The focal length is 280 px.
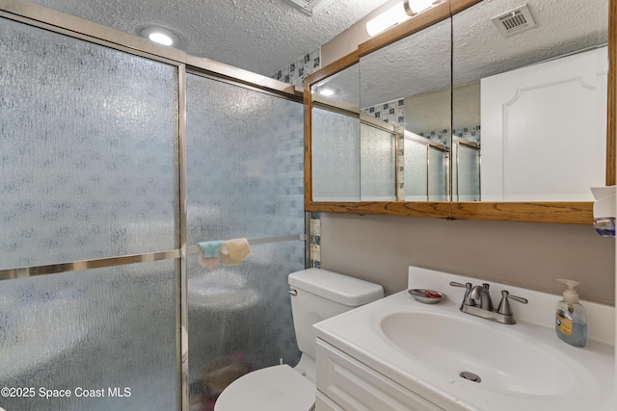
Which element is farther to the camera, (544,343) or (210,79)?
(210,79)

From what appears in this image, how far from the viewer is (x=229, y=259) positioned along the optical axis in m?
1.43

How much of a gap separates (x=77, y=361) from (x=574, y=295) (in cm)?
167

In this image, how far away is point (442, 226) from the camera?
3.77 feet

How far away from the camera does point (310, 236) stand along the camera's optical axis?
178 centimetres

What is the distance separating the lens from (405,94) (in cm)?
121

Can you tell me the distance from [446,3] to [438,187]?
2.23ft

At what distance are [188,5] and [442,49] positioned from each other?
1.26 metres

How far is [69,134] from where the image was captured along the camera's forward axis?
1014mm

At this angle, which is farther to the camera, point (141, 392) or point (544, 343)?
point (141, 392)

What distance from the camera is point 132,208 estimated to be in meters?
1.15

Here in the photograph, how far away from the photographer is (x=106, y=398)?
1115 millimetres

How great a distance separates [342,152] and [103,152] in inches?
42.6

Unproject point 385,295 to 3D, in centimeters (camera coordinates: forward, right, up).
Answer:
(136, 37, -44)

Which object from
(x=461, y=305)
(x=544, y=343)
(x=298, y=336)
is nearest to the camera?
(x=544, y=343)

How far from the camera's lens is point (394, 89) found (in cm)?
125

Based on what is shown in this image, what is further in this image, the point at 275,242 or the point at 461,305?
the point at 275,242

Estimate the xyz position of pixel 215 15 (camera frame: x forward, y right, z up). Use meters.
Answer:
(1.53, -0.51, 1.03)

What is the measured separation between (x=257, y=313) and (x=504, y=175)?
1345mm

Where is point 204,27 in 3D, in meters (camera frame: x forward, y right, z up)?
(1.63, -0.60, 1.04)

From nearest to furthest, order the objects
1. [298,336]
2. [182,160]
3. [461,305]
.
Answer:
[461,305]
[182,160]
[298,336]

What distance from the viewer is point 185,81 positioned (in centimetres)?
128

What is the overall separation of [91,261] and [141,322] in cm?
33
